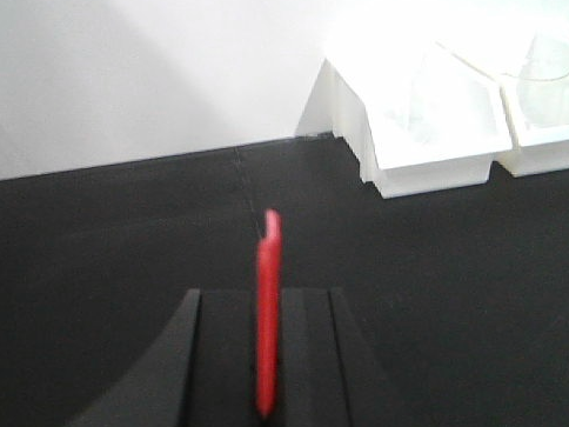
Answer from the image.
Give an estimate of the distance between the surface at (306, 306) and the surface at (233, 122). 0.732 meters
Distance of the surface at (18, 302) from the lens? 0.571 meters
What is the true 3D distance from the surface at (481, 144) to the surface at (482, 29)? 0.259 meters
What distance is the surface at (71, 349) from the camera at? 0.513 meters
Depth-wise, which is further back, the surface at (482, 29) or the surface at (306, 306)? the surface at (482, 29)
